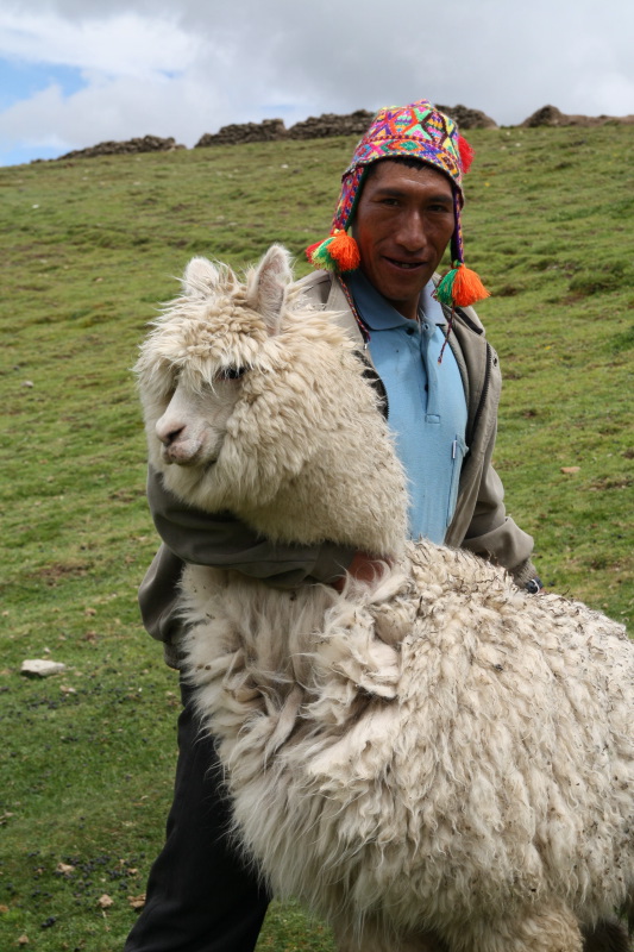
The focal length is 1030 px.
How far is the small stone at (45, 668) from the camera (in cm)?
635.2
